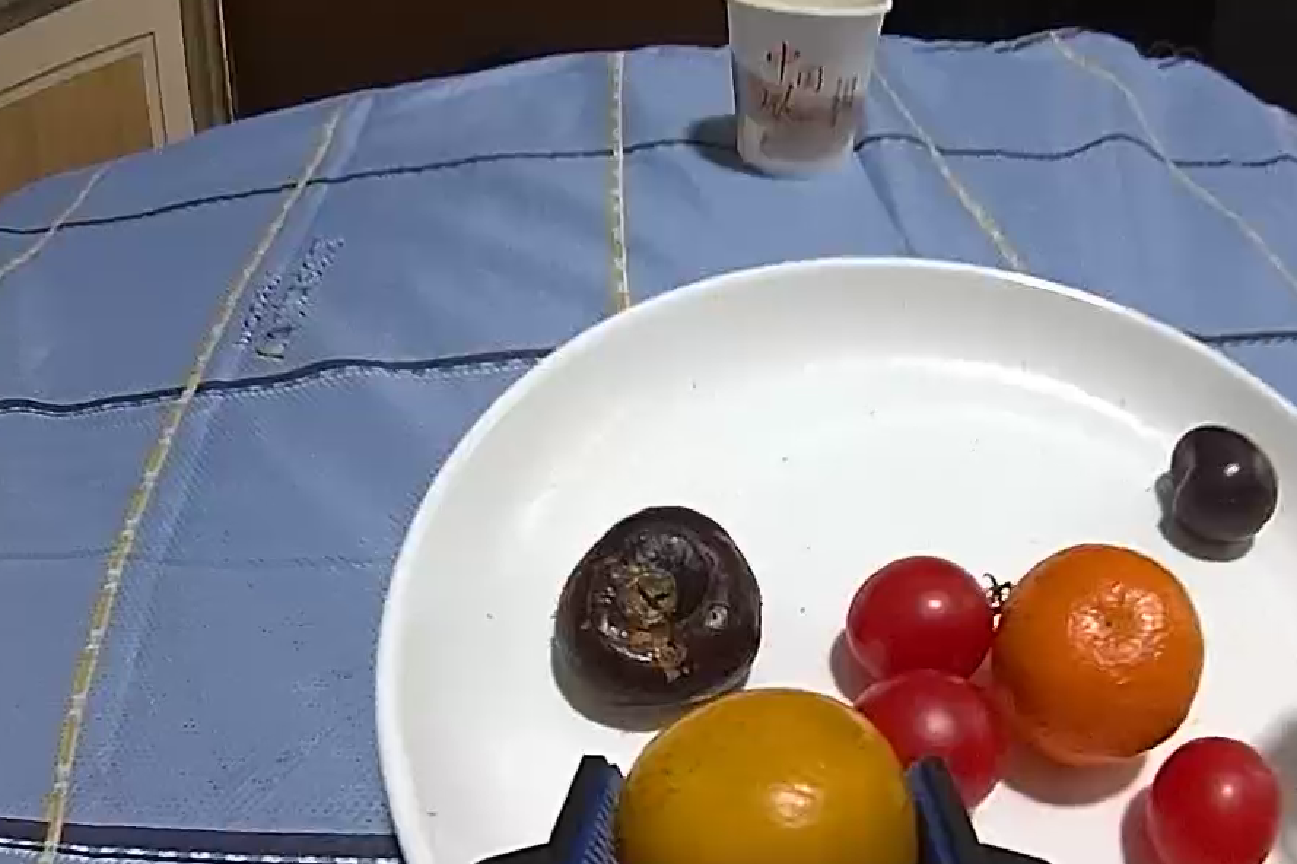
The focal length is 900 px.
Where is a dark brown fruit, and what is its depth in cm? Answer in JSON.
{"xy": [657, 613], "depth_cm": 17.9}
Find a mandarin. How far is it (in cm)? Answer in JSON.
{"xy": [1094, 650], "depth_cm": 16.2}
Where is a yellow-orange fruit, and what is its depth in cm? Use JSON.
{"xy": [768, 835], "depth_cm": 9.4}
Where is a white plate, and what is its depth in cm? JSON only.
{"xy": [918, 361], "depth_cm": 25.7}
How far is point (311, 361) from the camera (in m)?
0.272
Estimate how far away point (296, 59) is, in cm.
91.4
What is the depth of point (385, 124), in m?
0.404
